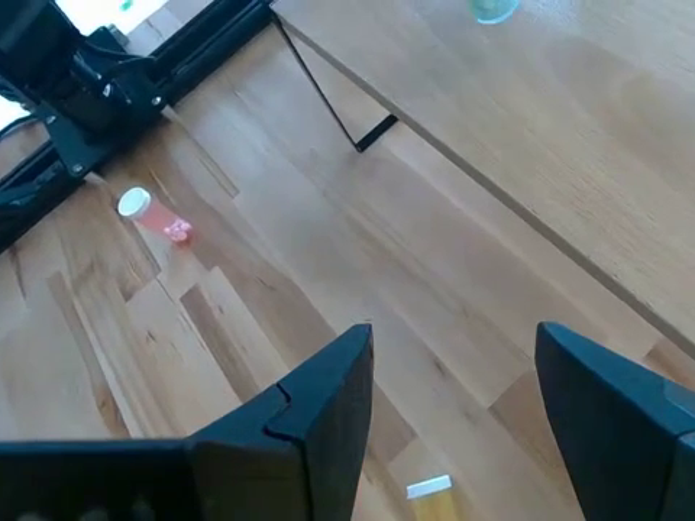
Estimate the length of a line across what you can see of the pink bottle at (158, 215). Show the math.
Real span ≈ 6.5 cm
Edge pixels: (121, 197), (191, 231)
Span in the image = √((191 - 121)² + (231 - 197)²) = 78 px
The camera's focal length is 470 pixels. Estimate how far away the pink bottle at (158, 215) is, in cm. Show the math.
Distance from the camera = focal length · real span / span in the image = 470 · 6.5 / 78 = 39.2 cm
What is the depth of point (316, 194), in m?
0.411
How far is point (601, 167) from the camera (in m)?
0.185
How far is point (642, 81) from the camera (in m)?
0.196
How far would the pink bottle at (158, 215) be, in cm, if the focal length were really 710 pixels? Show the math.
Distance from the camera = focal length · real span / span in the image = 710 · 6.5 / 78 = 59.2 cm
